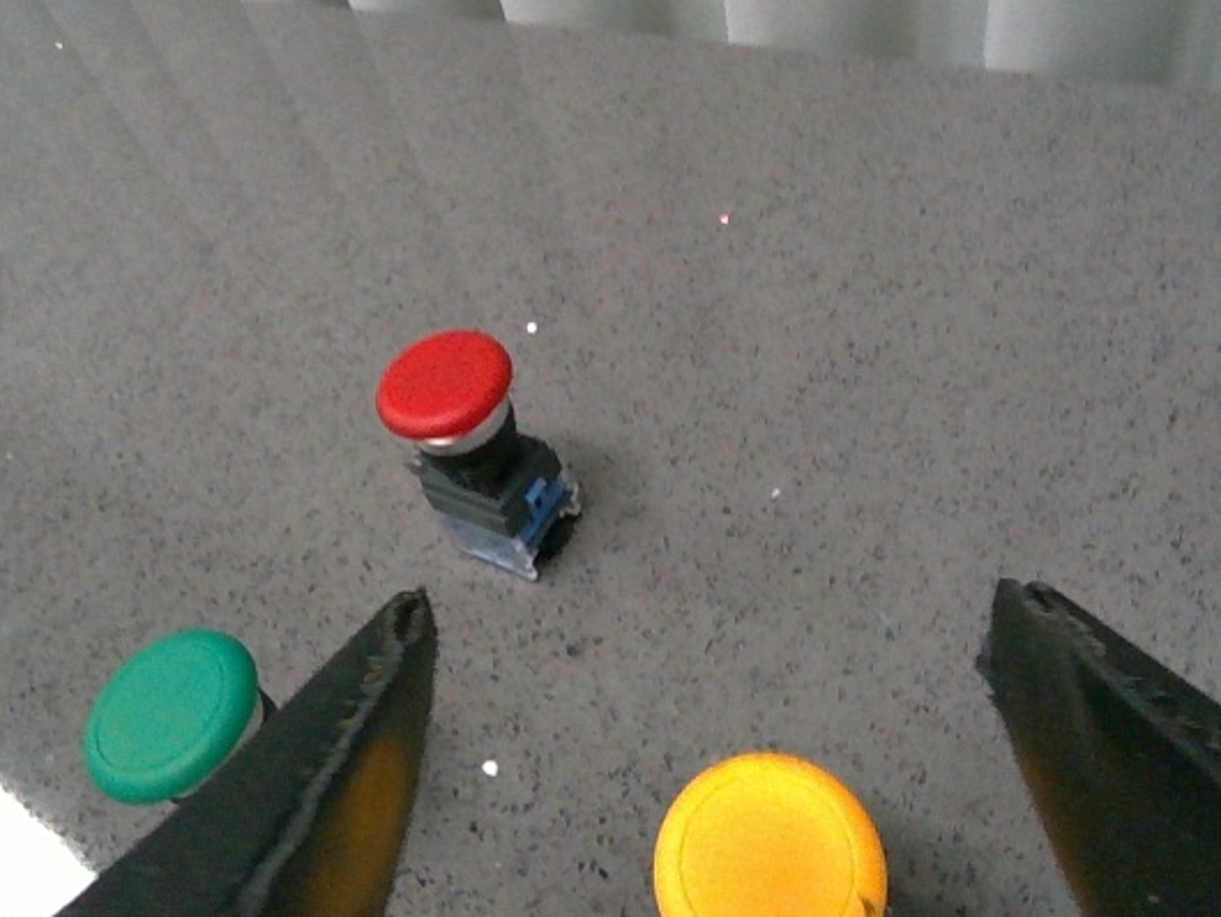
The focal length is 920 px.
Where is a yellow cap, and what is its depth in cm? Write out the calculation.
Location: (772, 865)
Endpoints: (657, 852), (881, 852)
Apparent size = 881 - 657 = 224 px
Real size ≈ 3.8 cm
Depth = focal length × real size / apparent size = 920 × 3.8 / 224 = 15.6 cm
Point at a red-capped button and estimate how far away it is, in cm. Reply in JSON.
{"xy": [445, 385], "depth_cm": 25.7}
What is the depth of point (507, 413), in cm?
26.5
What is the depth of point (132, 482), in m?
0.365
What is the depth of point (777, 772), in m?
0.164
